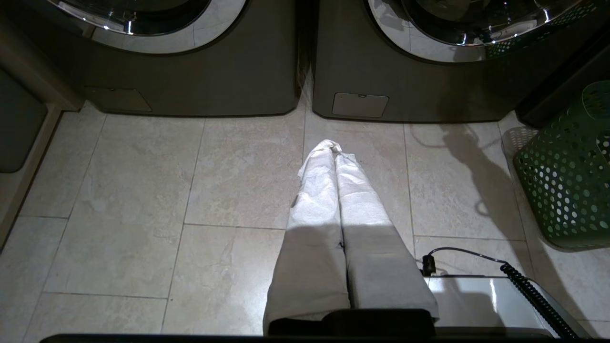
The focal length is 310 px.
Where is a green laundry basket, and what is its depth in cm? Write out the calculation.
Pixel: (562, 162)
Opposite edges: (561, 113), (561, 247)
Size in pixels = 247 - 113 = 134 px
Physical size ≈ 36.8 cm
Distance from the camera = focal length · physical size / size in pixels = 310 · 36.8 / 134 = 85.1 cm
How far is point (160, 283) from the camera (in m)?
0.85
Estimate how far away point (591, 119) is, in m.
0.71
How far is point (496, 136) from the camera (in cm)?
105.7
